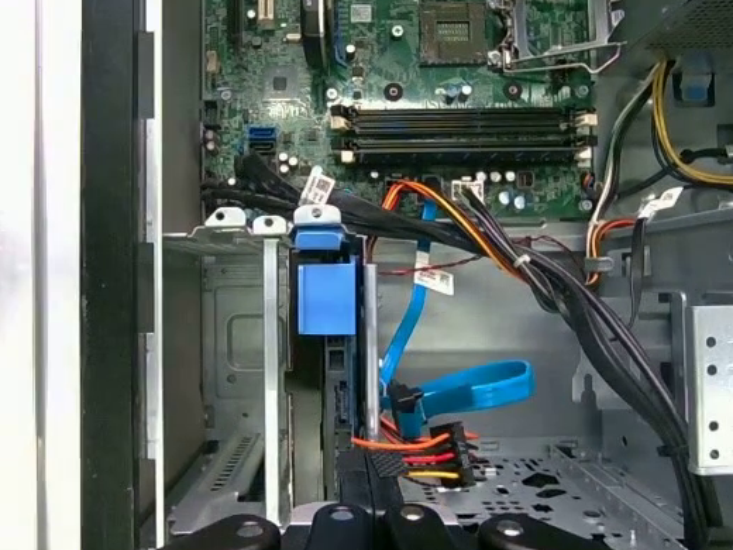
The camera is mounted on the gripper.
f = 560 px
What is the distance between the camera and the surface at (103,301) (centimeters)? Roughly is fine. 19 cm
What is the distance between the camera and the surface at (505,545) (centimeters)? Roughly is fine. 11 cm
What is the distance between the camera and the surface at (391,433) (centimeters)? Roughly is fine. 24 cm
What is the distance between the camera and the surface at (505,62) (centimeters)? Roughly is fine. 35 cm
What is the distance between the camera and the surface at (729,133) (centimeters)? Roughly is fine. 37 cm
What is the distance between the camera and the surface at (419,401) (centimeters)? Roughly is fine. 24 cm
